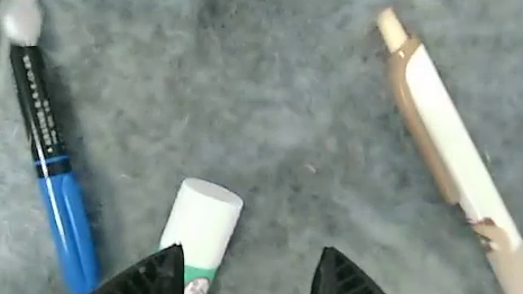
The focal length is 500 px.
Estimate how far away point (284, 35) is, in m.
0.153
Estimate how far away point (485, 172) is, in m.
0.146
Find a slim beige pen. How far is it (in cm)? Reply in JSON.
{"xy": [458, 174], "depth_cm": 14.6}
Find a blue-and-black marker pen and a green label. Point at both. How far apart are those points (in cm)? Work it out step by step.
Blue-and-black marker pen: pixel (61, 191), depth ≈ 16.3 cm
Green label: pixel (199, 276), depth ≈ 15.5 cm
Difference in the image plane ≈ 5.2 cm
Depth difference = 16.3 - 15.5 = 0.8 cm
Total distance = √(difference in the image plane² + depth difference²) = √(5.2² + 0.8²) = 5.3 cm
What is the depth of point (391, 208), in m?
0.158
